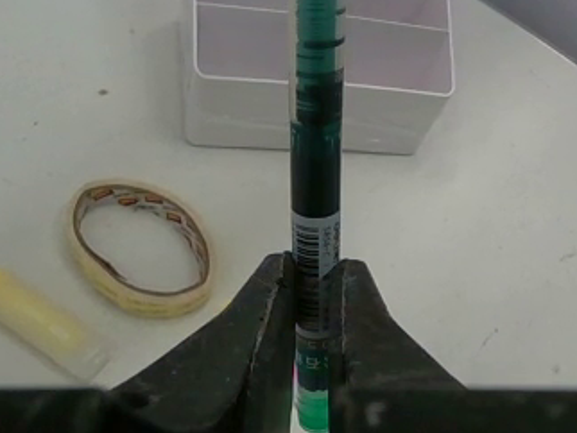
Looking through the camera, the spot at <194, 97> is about 48 cm away.
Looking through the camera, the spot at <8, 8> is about 55 cm away.
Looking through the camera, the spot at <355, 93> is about 49 cm away.
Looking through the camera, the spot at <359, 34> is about 51 cm away.
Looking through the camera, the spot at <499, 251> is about 52 cm away.
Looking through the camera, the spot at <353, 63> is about 53 cm away.
